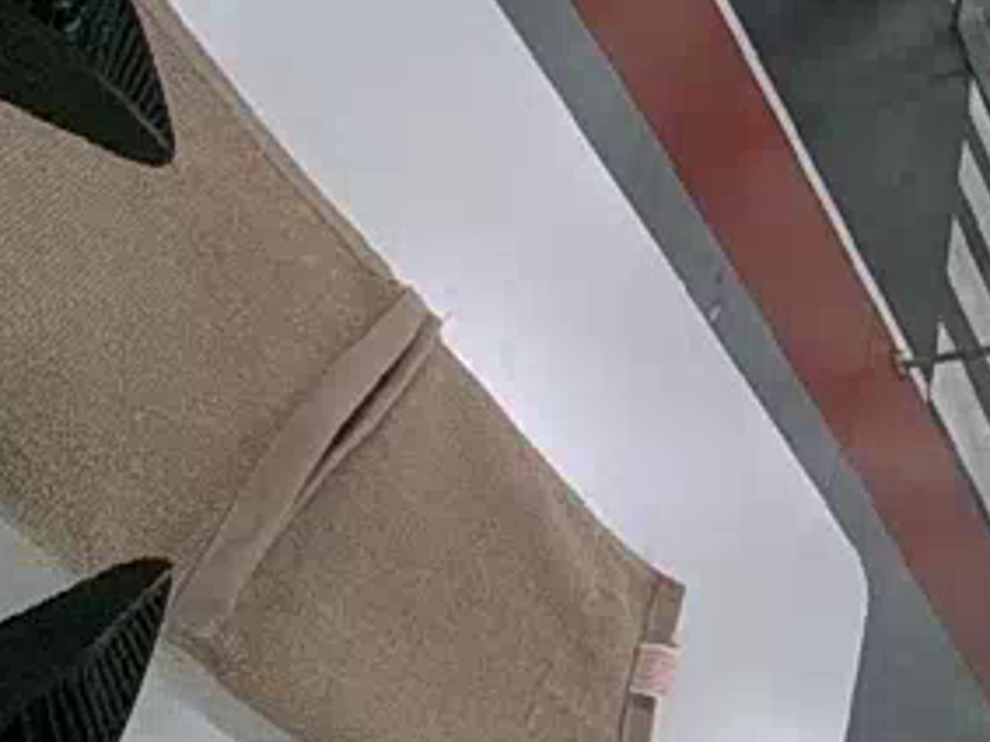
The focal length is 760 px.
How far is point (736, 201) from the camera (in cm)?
239.4
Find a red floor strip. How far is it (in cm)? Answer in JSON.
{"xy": [652, 19], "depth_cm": 227.2}
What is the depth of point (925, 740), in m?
2.611
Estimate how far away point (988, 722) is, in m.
3.027
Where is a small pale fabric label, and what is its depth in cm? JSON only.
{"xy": [659, 656], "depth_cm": 39.0}
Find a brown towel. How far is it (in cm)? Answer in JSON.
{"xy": [145, 344], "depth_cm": 26.3}
